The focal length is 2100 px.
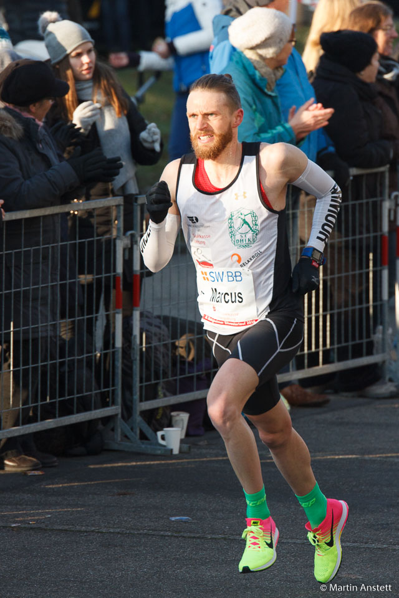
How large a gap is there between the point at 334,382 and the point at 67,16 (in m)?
14.5

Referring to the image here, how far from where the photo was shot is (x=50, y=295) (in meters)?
12.4

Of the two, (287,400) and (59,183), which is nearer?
(59,183)

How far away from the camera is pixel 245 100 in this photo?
13969 mm

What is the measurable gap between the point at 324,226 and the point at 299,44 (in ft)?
126

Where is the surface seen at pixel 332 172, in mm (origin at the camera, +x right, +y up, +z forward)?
(964, 919, 15203)

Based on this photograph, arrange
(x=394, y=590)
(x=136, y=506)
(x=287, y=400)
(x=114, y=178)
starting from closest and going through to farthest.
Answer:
(x=394, y=590)
(x=136, y=506)
(x=114, y=178)
(x=287, y=400)

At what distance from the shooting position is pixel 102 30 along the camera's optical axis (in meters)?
50.7

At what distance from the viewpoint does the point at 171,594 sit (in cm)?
866

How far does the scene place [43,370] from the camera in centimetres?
1267

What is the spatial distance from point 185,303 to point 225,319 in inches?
189

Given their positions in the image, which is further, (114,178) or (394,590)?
(114,178)

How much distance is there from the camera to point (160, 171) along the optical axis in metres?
35.7

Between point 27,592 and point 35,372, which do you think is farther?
point 35,372

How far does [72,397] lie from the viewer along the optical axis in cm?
1295

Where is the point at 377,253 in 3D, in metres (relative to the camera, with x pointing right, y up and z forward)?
(1.38, 0.35, 16.30)

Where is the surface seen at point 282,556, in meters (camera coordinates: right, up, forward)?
(0.38, -1.18, 9.60)

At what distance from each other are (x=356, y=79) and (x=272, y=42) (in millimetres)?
1974

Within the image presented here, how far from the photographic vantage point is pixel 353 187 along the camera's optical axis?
52.1ft

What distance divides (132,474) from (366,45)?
469cm

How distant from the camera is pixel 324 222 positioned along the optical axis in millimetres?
9852

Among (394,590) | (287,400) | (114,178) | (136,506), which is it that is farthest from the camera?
(287,400)

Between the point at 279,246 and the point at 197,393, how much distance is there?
16.1ft
